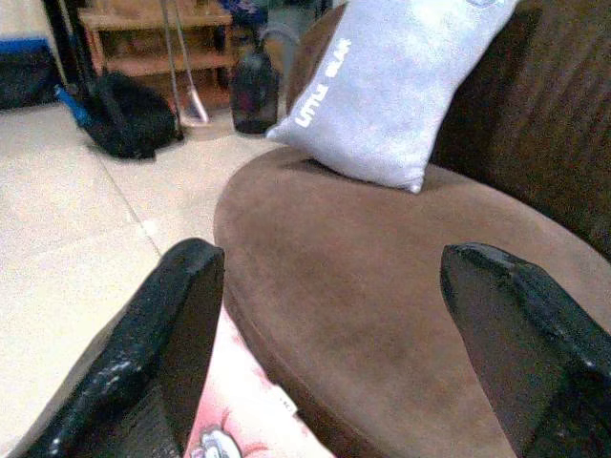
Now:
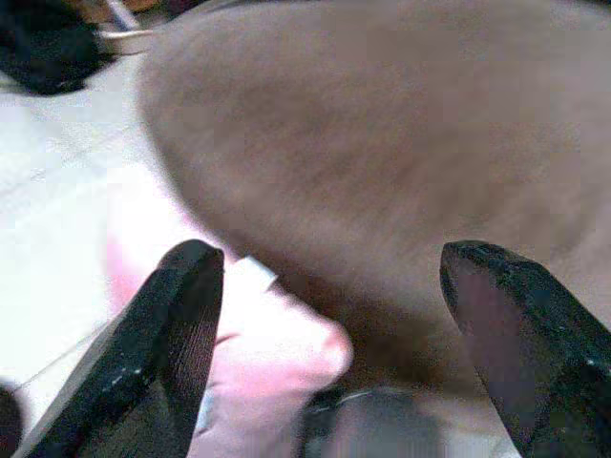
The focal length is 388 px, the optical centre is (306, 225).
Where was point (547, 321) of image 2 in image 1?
on the gripper
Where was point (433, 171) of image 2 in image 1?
[420, 359]
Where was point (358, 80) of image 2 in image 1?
[383, 272]
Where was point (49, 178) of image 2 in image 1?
[108, 236]
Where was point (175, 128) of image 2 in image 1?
[249, 268]
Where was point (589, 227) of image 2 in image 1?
hidden
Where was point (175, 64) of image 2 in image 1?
[256, 215]
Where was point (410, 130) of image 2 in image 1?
[411, 323]
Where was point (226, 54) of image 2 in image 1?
[295, 221]
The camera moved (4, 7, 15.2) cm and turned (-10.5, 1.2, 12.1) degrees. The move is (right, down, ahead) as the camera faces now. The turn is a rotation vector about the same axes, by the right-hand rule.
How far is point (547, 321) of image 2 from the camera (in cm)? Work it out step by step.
Match in image 1: it moves with the camera, so can't triangulate
Depth: about 6.3 cm
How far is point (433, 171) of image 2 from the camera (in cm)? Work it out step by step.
Match in image 1: (420, 359)
Lens distortion: small
Without the rotation = (420, 359) rotated by (10.5, -1.2, -12.1) degrees = (424, 259)
Disparity in y = 259 - 171 = 88 px
Pixels from centre = 259 - 225 = 34 px
Depth = (focal length * move down - pixels from centre * move ahead) / disparity = (388 * 7 - 34 * 15.2) / 88 = (2716 - 516.8) / 88 = 2199.2 / 88 = 25.0 cm
